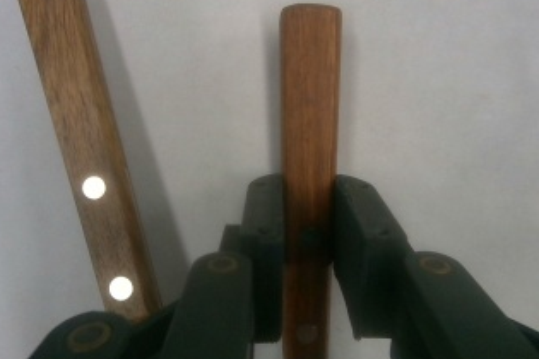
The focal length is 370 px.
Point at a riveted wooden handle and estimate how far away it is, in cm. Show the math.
Position in the image: (82, 146)
Edges: (61, 151), (119, 135)
Apparent size = √((119 − 61)² + (151 − 135)²) = 60 px
True size ≈ 1.5 cm
Distance = focal length × true size ÷ apparent size = 370 × 1.5 ÷ 60 = 9.2 cm
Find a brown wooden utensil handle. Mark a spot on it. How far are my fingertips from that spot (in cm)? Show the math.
Where the fingertips would meet: pixel (304, 208), depth ≈ 11.2 cm
Brown wooden utensil handle: pixel (307, 94), depth ≈ 8.4 cm
Forward = object depth − fingertip depth = 8.4 − 11.2 = -2.8 cm
Right of the fingertips ≈ -0.2 cm
Down from the fingertips ≈ -2.8 cm
Straight-line distance = √(forward² + right² + down²) = √((-2.8)² + (-0.2)² + (-2.8)²) = 4.0 cm
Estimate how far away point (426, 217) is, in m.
0.12
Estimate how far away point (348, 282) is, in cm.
8.0
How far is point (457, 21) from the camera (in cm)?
11.2
